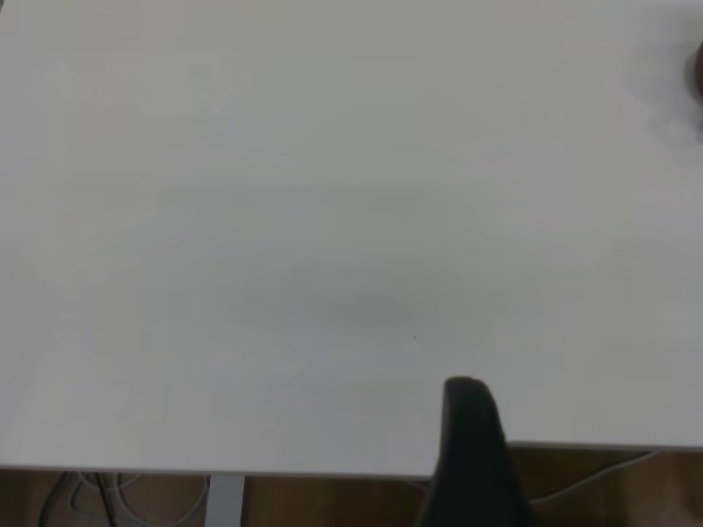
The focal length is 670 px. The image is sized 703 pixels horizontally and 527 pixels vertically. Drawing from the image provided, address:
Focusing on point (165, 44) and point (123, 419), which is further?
point (165, 44)

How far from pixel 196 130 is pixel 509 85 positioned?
0.877ft

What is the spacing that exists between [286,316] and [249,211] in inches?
3.70

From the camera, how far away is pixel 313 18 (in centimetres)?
61.0

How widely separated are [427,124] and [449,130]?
1.9 centimetres

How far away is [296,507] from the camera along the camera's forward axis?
1305 millimetres

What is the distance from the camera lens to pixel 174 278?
50.5cm

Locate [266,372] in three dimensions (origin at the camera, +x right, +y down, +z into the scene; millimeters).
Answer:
(-65, 72, 476)

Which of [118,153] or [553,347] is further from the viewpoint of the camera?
[118,153]

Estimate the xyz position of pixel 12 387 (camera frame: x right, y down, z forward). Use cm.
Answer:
(-24.0, 8.0, 47.2)

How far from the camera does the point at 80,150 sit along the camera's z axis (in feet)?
1.808

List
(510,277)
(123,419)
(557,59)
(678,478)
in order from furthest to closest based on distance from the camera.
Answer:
(678,478) → (557,59) → (510,277) → (123,419)

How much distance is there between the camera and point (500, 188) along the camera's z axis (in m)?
0.537

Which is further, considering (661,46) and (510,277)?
(661,46)

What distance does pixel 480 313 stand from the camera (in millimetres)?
494

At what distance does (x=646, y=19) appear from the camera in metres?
0.609

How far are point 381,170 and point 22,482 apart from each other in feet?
3.907

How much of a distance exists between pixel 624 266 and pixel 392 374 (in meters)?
0.195

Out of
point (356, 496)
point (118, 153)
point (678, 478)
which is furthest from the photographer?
point (678, 478)

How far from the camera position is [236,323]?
0.491m

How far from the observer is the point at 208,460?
17.78 inches

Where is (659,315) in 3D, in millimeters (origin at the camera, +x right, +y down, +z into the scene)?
(219, 32, 494)

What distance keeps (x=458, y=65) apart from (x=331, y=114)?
0.399ft
